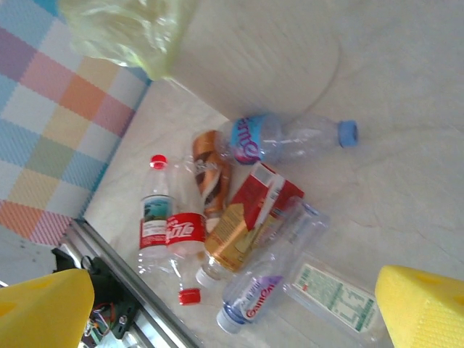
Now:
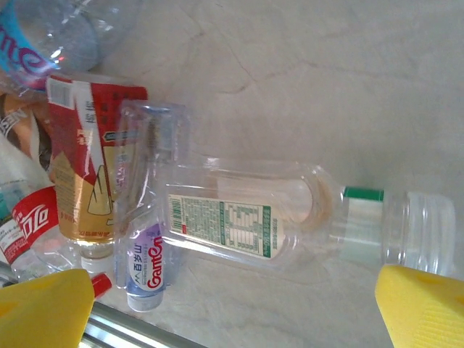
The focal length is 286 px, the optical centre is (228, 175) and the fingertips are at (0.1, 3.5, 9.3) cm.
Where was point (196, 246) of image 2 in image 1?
[304, 302]
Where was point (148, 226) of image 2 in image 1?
[273, 275]
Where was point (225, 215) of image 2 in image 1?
[340, 292]
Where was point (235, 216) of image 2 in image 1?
[346, 296]
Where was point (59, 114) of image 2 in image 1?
[254, 184]
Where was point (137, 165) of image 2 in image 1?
[285, 235]
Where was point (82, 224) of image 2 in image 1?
[225, 250]
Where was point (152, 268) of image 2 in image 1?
[256, 303]
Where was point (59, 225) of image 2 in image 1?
[204, 242]
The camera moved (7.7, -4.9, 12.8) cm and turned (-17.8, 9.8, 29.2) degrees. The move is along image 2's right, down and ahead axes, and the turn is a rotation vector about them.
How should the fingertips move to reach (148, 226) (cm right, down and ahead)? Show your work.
Match in image 1: (273, 275)
Lens distortion: small
Without the rotation = (273, 275) rotated by (17.8, -9.8, -29.2) degrees = (243, 165)
Disparity in x = 243 - 148 = 95 px
Pixels from centre = 243 - 228 = 15 px
Depth = (focal length · move right - pixels from centre · move ahead) / disparity = (286 · 7.7 - 15 · 12.8) / 95 = (2202.2 - 192) / 95 = 2010.2 / 95 = 21.2 cm
Right of the camera = (x - centre x) · depth / focal length = (148 - 228) · 21.2 / 286 = -5.9 cm
Down from the camera = (y - centre y) · depth / focal length = (226 - 175) · 21.2 / 286 = 3.8 cm
From the fingertips = (right, down, depth) - fingertips = (-5.9, 3.8, 21.2) - (0.1, 3.5, 9.3) = (-6.0, 0.3, 11.9) cm
Between the fingers? no
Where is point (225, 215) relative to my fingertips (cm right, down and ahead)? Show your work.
Match in image 1: (340, 292)
Lens distortion: small
Without the rotation = (340, 292) rotated by (17.8, -9.8, -29.2) degrees = (301, 147)
Disparity in x = 301 - 225 = 76 px
Pixels from centre = 301 - 228 = 73 px
Depth = (focal length · move right - pixels from centre · move ahead) / disparity = (286 · 7.7 - 73 · 12.8) / 76 = (2202.2 - 934.4) / 76 = 1267.8 / 76 = 16.7 cm
Right of the camera = (x - centre x) · depth / focal length = (225 - 228) · 16.7 / 286 = -0.2 cm
Down from the camera = (y - centre y) · depth / focal length = (215 - 175) · 16.7 / 286 = 2.3 cm
From the fingertips = (right, down, depth) - fingertips = (-0.2, 2.3, 16.7) - (0.1, 3.5, 9.3) = (-0.3, -1.2, 7.4) cm
Between the fingers? no
